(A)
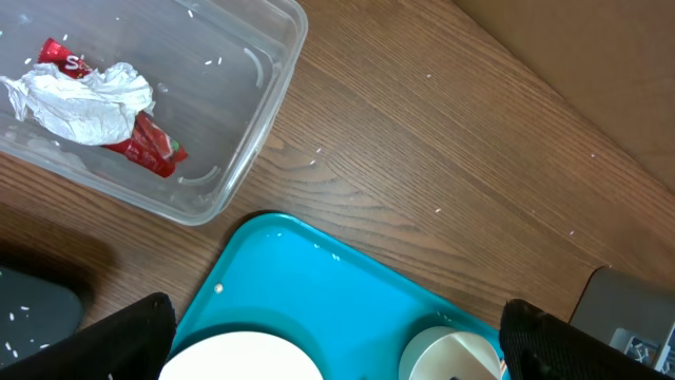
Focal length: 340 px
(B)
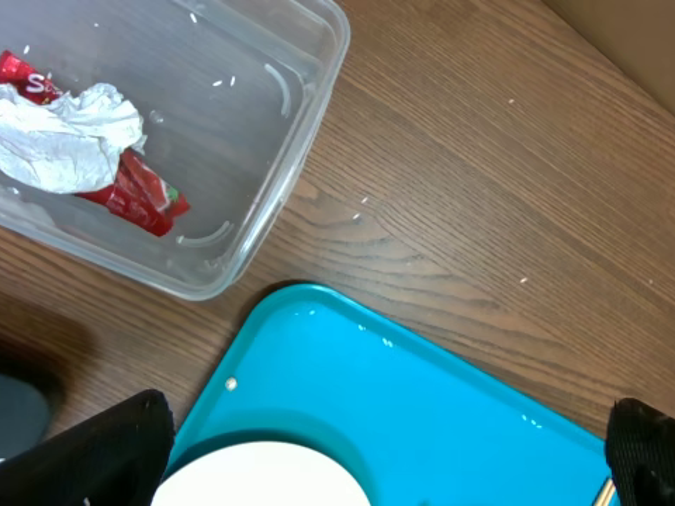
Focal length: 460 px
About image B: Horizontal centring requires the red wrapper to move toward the right.
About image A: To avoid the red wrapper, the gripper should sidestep right.
